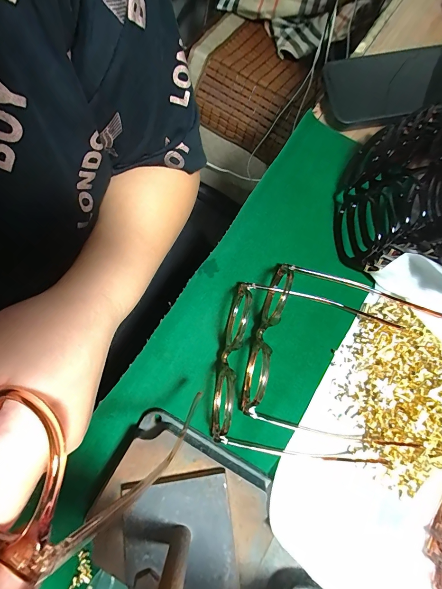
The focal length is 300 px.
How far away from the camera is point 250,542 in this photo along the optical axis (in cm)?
22.8

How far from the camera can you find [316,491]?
267 millimetres

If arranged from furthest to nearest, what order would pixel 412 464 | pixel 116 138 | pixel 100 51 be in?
pixel 412 464
pixel 116 138
pixel 100 51

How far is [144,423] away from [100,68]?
0.256 metres

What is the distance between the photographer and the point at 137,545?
220 millimetres

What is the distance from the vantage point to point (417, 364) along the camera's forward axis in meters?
0.270

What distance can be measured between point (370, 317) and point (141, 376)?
0.716 ft

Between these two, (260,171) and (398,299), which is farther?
(260,171)

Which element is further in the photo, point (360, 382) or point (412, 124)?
point (412, 124)

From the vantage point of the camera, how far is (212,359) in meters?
0.285

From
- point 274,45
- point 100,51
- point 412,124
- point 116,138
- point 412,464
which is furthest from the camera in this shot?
point 274,45

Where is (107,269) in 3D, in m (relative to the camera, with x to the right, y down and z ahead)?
(-0.068, -0.015, 0.181)

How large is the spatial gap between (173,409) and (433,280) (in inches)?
10.56

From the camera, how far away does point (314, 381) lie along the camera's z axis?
0.282 m

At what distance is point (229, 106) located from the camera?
805 millimetres

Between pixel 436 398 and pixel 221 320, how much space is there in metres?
0.198

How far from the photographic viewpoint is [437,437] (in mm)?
256

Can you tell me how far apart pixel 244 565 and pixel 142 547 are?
0.077 meters

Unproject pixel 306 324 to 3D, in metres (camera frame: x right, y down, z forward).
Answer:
(0.082, 0.029, 0.290)

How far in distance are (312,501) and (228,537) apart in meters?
0.087

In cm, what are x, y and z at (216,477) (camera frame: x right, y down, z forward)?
(-0.4, 13.9, 22.9)

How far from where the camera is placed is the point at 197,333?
0.947 feet
